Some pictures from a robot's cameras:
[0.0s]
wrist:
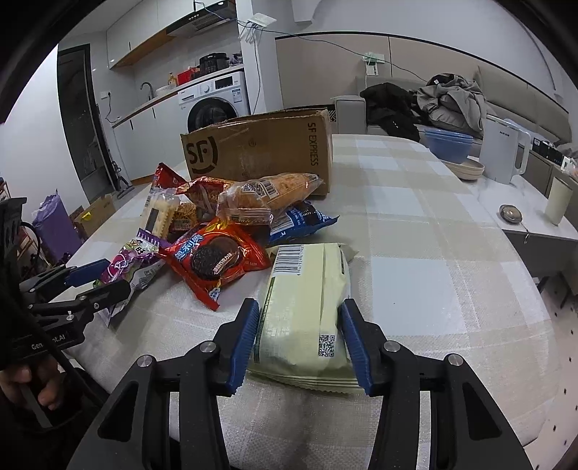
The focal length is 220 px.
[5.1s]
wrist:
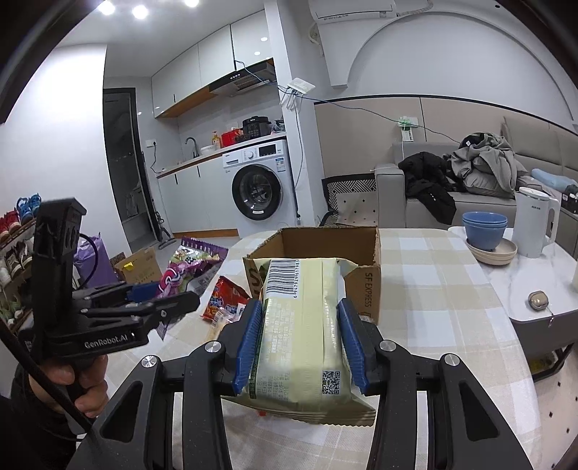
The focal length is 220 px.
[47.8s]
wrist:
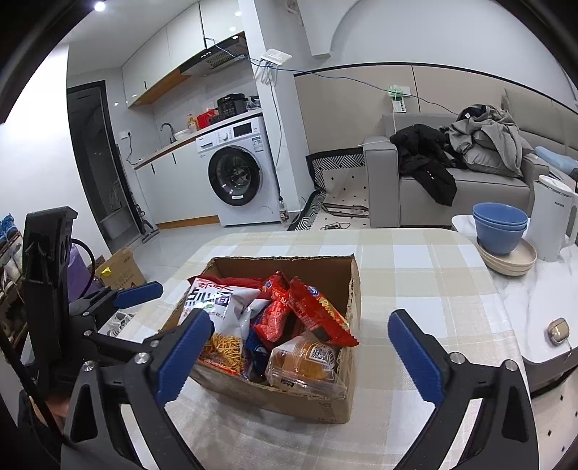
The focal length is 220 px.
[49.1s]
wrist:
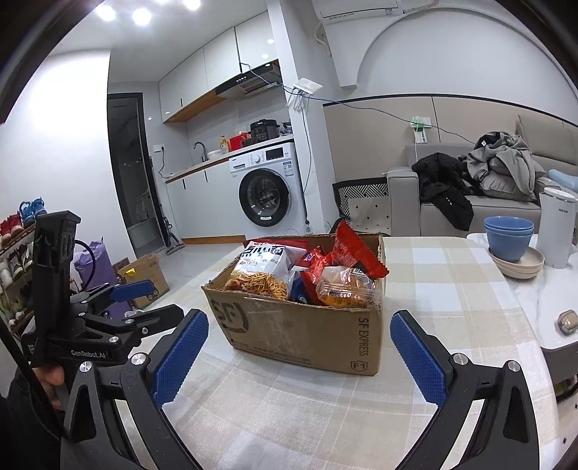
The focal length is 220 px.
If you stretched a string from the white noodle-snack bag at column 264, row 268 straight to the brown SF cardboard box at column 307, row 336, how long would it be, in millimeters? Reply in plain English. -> Looks like 95 mm.
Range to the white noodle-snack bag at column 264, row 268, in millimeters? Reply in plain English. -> Maybe 262 mm.
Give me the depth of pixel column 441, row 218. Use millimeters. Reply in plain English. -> Estimated at 1272 mm.
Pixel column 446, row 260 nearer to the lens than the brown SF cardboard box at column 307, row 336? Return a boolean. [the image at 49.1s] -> false
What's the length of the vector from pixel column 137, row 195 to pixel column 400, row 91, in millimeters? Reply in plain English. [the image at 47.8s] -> Just about 3318 mm.
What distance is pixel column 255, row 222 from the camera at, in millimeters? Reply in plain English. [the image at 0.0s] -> I'd say 196 mm.
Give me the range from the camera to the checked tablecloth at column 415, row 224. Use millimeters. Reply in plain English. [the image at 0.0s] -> About 242 mm.
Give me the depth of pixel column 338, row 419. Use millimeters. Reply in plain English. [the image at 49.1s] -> 182 mm.
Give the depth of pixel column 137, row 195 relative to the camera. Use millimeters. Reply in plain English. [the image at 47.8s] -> Depth: 2350 mm.
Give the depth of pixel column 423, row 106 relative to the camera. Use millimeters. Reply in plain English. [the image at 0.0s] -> About 1350 mm.
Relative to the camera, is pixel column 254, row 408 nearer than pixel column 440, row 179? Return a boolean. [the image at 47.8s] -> true
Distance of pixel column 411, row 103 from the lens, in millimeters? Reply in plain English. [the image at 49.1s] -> 1607 mm, roughly.
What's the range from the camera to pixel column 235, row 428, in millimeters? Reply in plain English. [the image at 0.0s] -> It's about 101 mm away.
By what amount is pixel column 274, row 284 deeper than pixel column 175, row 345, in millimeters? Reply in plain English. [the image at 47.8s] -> About 193 mm further away.
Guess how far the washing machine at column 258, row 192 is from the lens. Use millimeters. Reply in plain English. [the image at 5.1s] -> Its depth is about 2090 mm.
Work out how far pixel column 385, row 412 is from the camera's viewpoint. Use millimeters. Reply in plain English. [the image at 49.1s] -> 176 mm from the camera.
